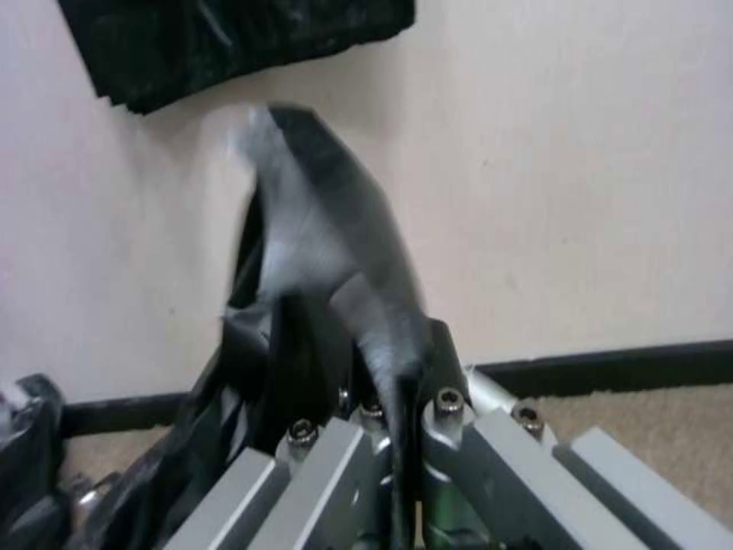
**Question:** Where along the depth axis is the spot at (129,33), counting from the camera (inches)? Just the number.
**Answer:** 13.1

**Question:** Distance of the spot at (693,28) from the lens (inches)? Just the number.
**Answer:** 13.9

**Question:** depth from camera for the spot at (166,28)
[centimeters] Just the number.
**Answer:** 33.8

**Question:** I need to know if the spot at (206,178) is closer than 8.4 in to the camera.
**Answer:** No.

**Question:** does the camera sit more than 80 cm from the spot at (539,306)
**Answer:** No.

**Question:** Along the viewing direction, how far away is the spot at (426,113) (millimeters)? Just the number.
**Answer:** 401

